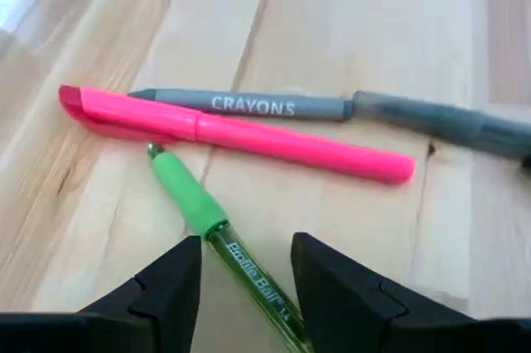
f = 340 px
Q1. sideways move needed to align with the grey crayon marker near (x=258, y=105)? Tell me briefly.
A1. Roughly 0.4 centimetres to the right for the grey crayon marker near (x=258, y=105).

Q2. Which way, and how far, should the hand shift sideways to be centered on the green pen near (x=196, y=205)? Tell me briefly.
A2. Around 1.7 centimetres to the left.

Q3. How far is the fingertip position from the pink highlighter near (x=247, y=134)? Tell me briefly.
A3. About 3.9 centimetres from the pink highlighter near (x=247, y=134).

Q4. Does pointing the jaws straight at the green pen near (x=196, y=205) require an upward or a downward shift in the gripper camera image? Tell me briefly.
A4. Up from the camera's view.

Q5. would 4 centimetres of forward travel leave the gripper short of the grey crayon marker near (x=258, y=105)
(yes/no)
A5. no

